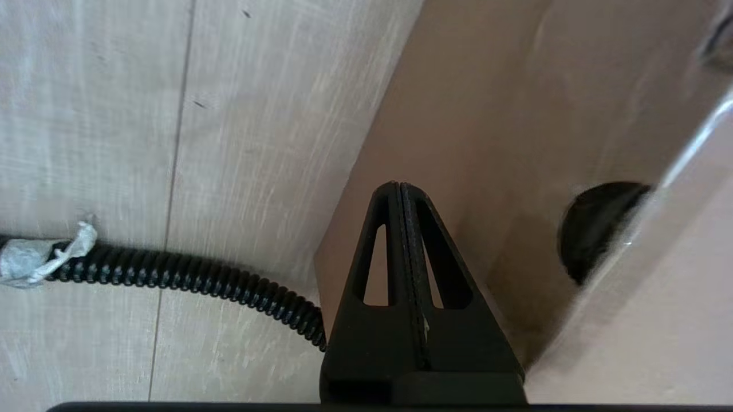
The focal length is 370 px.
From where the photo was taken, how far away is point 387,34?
0.619 ft

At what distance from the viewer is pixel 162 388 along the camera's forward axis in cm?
31.8

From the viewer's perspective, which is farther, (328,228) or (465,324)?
(328,228)

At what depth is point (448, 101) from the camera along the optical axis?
5.94 inches

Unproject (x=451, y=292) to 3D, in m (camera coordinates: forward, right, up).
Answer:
(0.095, 0.022, -0.021)

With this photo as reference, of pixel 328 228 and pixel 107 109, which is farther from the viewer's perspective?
pixel 328 228

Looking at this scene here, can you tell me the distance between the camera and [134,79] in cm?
17.0

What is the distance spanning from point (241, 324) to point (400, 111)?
214mm

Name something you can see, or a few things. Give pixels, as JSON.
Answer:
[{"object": "coiled black cable", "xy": [188, 277]}]

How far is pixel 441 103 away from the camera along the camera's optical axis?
0.509ft

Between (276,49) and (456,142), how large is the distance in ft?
0.330

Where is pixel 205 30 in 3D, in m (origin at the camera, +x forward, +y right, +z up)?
(0.166, -0.073, 0.081)

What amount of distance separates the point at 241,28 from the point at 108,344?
0.249 metres

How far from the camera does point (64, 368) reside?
274 mm

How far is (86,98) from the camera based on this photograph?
169mm

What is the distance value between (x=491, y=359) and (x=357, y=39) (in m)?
0.164

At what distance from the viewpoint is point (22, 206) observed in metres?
0.191

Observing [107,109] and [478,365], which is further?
[107,109]
